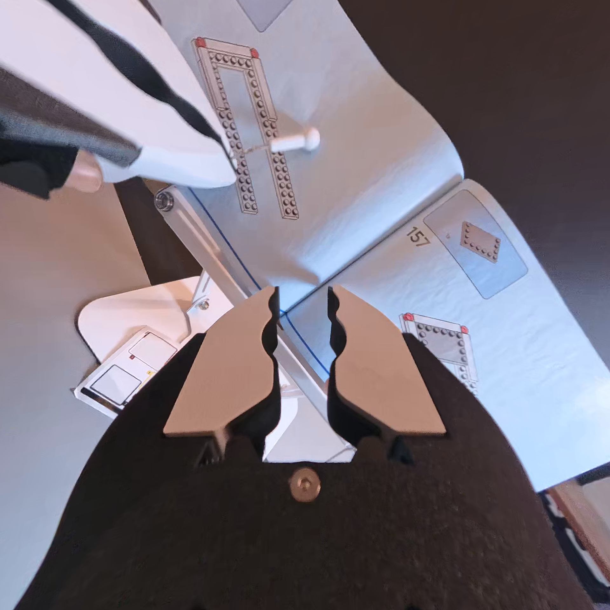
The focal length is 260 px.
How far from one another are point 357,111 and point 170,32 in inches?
4.45

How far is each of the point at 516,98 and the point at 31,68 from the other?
189 millimetres

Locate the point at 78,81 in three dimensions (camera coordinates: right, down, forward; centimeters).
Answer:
(-6.8, -6.7, 7.7)

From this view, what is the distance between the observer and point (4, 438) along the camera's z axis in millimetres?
165

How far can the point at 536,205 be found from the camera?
0.124m

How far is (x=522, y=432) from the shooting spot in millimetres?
139

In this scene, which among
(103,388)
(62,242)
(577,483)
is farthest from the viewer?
(577,483)

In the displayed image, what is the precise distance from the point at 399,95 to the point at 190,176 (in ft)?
0.377

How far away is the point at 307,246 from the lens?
5.66 inches

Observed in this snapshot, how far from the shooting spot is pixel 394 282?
0.137 m

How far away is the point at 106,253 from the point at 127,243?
0.029 metres

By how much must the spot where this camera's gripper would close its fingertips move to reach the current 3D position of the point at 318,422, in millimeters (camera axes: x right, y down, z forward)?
(20, 174, 218)

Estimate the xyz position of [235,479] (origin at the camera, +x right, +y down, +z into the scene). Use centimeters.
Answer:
(-1.4, 3.4, 5.0)

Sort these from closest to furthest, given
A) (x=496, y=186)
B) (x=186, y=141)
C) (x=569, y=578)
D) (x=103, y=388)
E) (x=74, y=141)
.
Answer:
(x=569, y=578) < (x=74, y=141) < (x=186, y=141) < (x=496, y=186) < (x=103, y=388)

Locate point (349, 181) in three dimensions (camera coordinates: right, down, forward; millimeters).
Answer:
(24, -67, 138)

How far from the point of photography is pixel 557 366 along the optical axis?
131 mm

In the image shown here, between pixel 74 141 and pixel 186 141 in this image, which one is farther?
pixel 186 141

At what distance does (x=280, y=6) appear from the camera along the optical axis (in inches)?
5.28

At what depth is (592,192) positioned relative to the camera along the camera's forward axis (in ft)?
0.388

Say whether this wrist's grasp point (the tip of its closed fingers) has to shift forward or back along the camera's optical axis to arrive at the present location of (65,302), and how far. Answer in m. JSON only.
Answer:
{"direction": "forward", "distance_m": 0.082}

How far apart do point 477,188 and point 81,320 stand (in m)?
0.307

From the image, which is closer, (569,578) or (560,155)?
(569,578)

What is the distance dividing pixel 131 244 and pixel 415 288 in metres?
0.320

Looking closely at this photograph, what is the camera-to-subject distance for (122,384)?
8.66 inches

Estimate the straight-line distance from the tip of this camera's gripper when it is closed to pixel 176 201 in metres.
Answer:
0.092

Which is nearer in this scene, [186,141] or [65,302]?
[186,141]

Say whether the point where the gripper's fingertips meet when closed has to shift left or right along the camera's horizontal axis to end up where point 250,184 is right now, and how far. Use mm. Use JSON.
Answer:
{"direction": "left", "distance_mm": 31}
